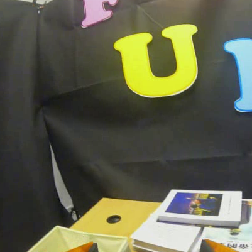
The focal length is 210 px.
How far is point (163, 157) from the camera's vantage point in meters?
0.776

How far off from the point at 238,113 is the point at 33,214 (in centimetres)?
104.1

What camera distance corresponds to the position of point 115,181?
0.893 metres

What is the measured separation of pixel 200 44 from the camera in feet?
2.163

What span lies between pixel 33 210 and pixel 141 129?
699 millimetres

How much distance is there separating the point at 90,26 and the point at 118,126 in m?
0.568

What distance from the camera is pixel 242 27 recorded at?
1.874 feet

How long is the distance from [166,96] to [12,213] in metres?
0.890

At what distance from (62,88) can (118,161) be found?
497 mm

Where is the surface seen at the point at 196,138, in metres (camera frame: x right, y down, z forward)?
(0.251, 0.044, 0.708)

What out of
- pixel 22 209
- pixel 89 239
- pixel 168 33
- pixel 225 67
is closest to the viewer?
pixel 89 239

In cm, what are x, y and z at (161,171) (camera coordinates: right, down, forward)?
(13.8, 20.3, 78.6)

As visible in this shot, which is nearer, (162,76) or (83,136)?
(162,76)

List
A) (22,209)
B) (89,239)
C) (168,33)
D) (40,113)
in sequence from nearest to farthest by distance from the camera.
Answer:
(89,239) < (168,33) < (22,209) < (40,113)

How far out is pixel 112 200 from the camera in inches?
33.58

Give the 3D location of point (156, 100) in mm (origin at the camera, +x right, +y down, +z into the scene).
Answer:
(110, -113, 765)

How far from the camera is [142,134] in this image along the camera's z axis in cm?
81.0

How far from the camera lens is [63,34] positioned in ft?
3.096

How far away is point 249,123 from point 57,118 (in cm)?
86.2

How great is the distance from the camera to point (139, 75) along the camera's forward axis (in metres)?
0.783

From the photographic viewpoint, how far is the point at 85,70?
2.953 ft

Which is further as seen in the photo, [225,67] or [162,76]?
[162,76]

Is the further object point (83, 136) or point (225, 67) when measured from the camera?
point (83, 136)
